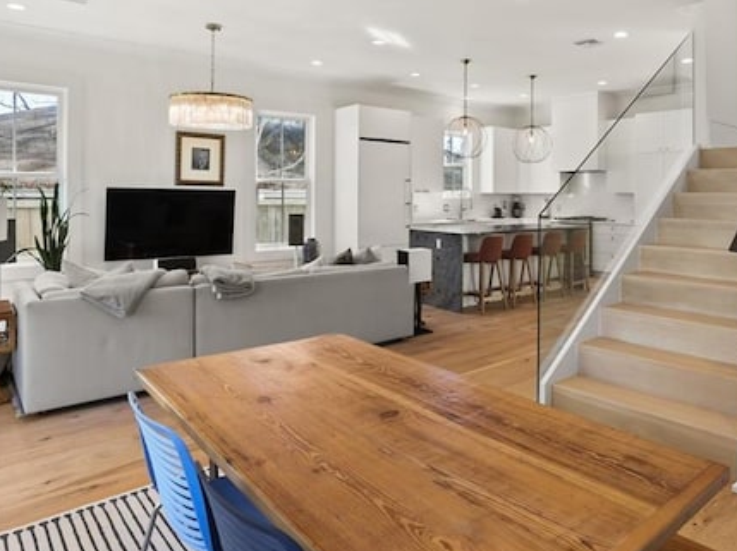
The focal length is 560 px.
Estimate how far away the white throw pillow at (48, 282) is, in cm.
379.0
